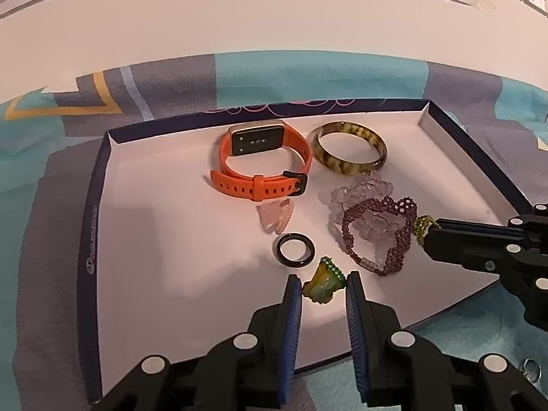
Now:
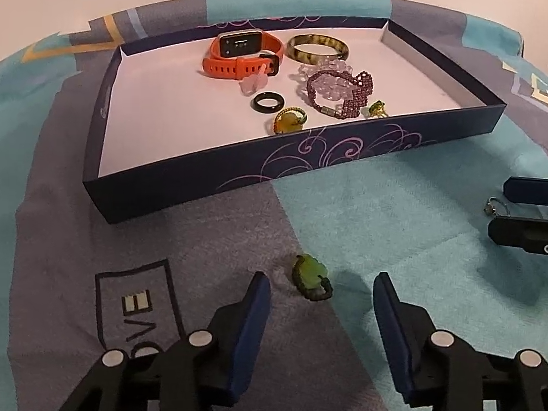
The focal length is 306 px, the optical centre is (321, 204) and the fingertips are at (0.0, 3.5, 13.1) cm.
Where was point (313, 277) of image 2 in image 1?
out of view
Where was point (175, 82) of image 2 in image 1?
[177, 195]
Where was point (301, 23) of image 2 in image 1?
[331, 108]
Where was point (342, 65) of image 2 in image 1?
[382, 186]
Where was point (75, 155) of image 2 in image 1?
[66, 310]
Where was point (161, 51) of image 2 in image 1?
[160, 139]
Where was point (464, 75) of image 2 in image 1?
[508, 185]
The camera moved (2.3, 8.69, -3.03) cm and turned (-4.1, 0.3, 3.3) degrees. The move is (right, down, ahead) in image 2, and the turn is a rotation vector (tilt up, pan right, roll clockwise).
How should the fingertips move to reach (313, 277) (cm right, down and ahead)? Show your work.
In image 1: out of view, so can't triangulate
Depth ≈ 12.6 cm
Right of the camera = (x - centre x) × depth / focal length = (313 - 321) × 12.6 / 306 = -0.3 cm
Down from the camera = (y - centre y) × depth / focal length = (277 - 204) × 12.6 / 306 = 3.0 cm
Offset = (right, down, depth) - fingertips = (-0.3, 3.0, 12.6) - (0.0, 3.5, 13.1) = (-0.3, -0.5, -0.5) cm
If I closed now, would that point be between the fingertips? yes
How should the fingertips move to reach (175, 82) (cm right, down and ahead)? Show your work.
In image 1: (177, 195)
Lens distortion: too large to triangulate
Depth ≈ 21.7 cm
Right of the camera ≈ -12.1 cm
Down from the camera ≈ -10.1 cm
Offset = (right, down, depth) - fingertips = (-12.1, -10.1, 21.7) - (0.0, 3.5, 13.1) = (-12.1, -13.6, 8.6) cm
If I closed now, would that point be between the fingertips? no
